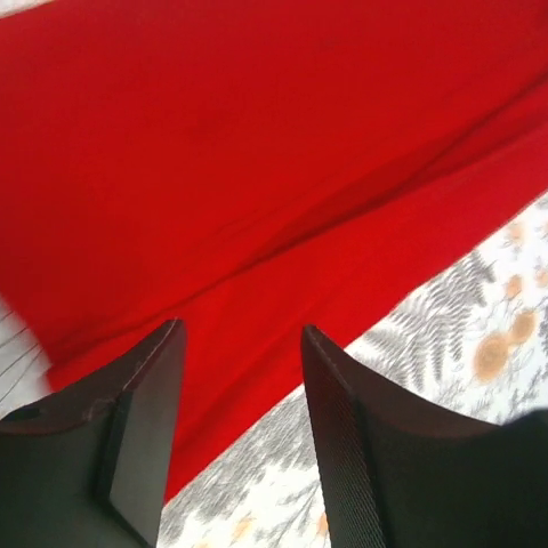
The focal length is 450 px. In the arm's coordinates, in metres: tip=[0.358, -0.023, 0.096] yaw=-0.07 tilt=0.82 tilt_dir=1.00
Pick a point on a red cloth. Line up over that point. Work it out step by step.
Red cloth: at (256, 170)
Where the gripper would land: (170, 290)
Error right in the picture ~ 0.045 m
Error up in the picture ~ 0.056 m
Picture right, in the arm's axes = (cos(yaw), sin(yaw)) = (cos(-0.07), sin(-0.07)) = (0.998, -0.070)
Picture up, in the arm's axes = (-sin(yaw), cos(yaw)) = (0.070, 0.998)
Move = error right * picture right + error up * picture up = 0.045 * (0.998, -0.070) + 0.056 * (0.070, 0.998) = (0.049, 0.053) m
Target = tip + move = (0.358, -0.023) + (0.049, 0.053) = (0.407, 0.030) m
Distance to move = sqrt(0.049**2 + 0.053**2) = 0.072 m
Lined up before moving (within 0.02 m)? 0.072 >= 0.02, so no
